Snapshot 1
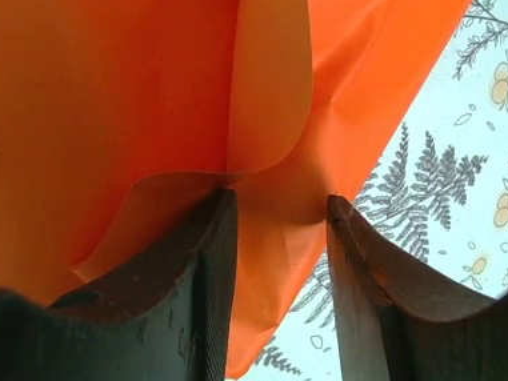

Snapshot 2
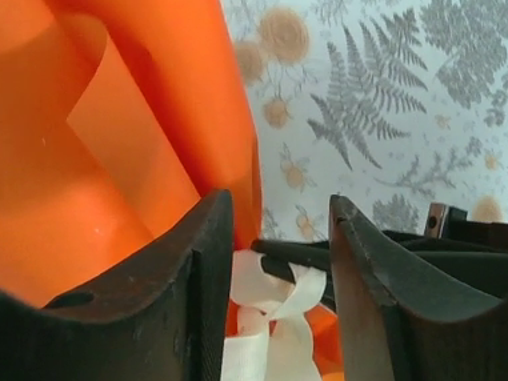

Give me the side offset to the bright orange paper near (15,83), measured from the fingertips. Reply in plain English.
Just about 9.1 centimetres to the left.

